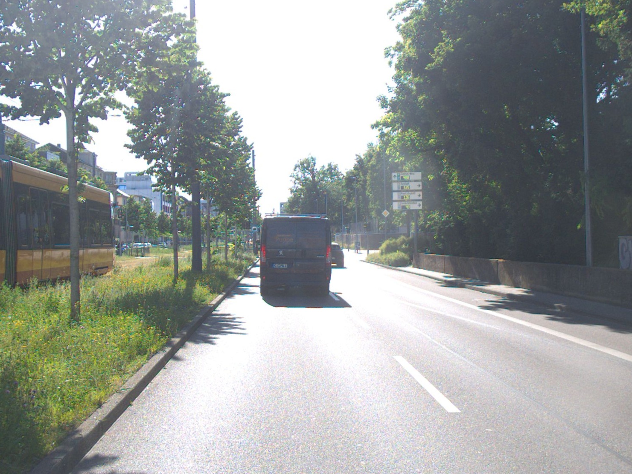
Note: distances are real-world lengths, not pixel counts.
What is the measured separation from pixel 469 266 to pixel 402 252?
15.9 metres

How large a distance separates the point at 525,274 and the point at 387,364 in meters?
13.9

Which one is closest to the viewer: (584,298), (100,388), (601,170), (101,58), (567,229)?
(100,388)

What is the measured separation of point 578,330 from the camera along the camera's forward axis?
12174 mm

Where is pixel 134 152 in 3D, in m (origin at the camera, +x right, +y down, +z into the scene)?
(-5.18, -2.29, 19.49)

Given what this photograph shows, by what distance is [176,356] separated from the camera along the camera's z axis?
29.4 feet

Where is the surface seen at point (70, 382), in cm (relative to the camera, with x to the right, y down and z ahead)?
(-225, 127, 625)

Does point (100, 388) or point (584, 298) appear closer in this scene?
point (100, 388)

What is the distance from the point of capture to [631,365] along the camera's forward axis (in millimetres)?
8789

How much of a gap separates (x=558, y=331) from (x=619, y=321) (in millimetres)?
2397

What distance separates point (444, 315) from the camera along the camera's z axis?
14.3 meters

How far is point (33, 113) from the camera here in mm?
9897

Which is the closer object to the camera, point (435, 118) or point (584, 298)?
point (584, 298)

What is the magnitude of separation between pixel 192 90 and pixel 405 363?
1261 centimetres

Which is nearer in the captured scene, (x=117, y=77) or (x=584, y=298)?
(x=117, y=77)

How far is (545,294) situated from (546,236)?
217 inches

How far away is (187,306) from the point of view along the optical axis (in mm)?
13810

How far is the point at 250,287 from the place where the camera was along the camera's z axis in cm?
2271

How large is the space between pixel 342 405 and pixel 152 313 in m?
5.04

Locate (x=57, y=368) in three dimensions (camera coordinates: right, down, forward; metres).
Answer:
(-2.55, 1.23, 6.70)

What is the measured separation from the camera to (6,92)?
937 cm

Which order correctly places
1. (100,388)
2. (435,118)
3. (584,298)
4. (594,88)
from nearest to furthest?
1. (100,388)
2. (584,298)
3. (594,88)
4. (435,118)

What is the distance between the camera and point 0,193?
15.8m
